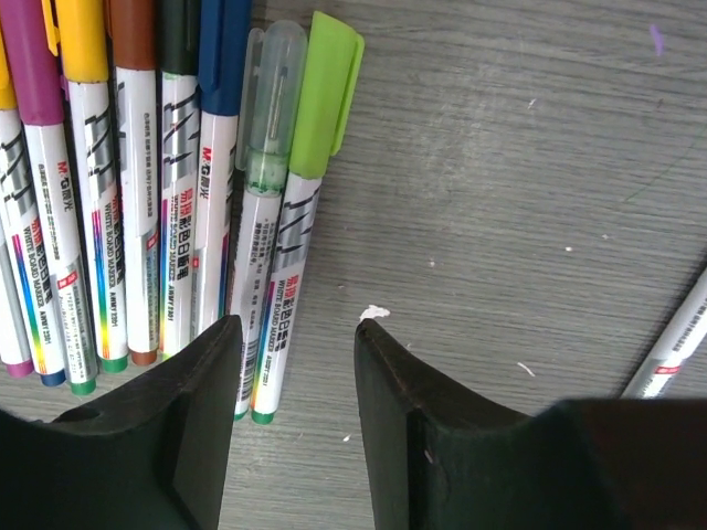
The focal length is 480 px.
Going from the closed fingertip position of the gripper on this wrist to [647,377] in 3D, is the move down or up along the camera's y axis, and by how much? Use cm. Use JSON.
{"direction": "down", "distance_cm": 2.1}

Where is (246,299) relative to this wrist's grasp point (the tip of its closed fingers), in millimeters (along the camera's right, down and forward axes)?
(-16, -9, 5)

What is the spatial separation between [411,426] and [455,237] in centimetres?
9.9

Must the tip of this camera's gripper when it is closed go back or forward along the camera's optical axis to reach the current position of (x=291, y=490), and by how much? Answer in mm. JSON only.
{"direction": "forward", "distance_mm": 65}

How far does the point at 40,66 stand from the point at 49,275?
0.066 m

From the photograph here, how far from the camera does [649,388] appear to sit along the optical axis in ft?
0.611

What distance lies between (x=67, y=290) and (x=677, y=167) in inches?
7.67

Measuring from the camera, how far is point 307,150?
13.3 cm

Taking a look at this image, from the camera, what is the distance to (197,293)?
15.2 cm

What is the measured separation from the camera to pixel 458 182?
5.97 inches

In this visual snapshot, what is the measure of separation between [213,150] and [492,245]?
3.69 inches

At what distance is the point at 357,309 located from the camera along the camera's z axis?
170mm

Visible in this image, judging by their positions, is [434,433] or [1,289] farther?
[1,289]

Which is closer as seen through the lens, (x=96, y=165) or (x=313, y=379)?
(x=96, y=165)

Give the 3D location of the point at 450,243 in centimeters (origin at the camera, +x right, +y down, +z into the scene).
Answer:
(3.1, -0.7, 16.1)

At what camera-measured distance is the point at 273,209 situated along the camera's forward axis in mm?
140

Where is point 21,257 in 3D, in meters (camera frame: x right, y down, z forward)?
(-0.103, -0.002, 0.138)

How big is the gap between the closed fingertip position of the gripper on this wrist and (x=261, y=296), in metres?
0.017

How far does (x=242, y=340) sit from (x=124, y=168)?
6.2cm

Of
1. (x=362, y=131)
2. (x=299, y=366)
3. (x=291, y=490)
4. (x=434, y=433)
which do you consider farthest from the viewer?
(x=291, y=490)

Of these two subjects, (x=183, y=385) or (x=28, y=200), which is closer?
(x=183, y=385)

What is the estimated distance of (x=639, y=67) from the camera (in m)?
0.140

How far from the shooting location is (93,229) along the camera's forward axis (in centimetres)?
13.8

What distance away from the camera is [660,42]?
0.138m

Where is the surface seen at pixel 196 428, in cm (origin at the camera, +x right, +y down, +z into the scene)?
(-2.8, 3.0, 8.3)

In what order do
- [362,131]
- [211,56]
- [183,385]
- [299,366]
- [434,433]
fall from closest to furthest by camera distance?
[434,433]
[183,385]
[211,56]
[362,131]
[299,366]

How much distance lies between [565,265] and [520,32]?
7.6 centimetres
